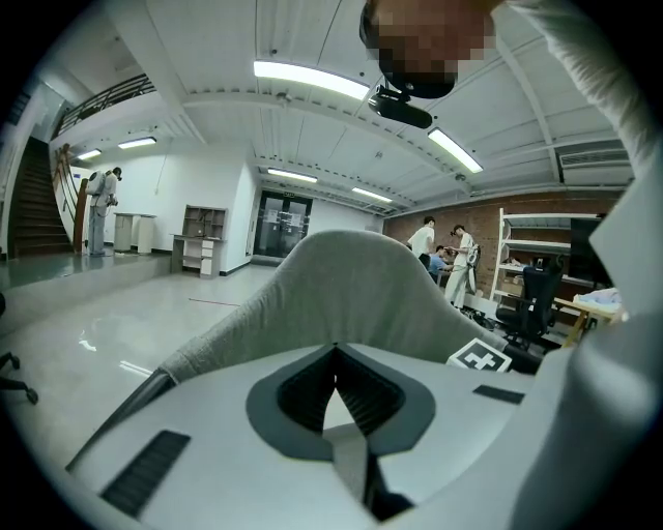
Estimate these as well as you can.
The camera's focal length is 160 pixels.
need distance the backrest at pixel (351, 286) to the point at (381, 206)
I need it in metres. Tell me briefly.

~4.97 m

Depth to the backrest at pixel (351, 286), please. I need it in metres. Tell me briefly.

Around 0.30 m.

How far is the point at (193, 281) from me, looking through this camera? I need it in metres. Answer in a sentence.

The camera is 2.06 m from the point at (193, 281).

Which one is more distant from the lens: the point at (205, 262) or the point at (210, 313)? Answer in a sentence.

The point at (205, 262) is deeper.

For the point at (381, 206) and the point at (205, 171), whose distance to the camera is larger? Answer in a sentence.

I think the point at (381, 206).

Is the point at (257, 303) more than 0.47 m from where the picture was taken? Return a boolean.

false

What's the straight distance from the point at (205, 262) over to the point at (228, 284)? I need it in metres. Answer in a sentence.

I'd say 0.58 m.

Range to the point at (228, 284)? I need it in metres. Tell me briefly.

About 2.36 m from the camera.

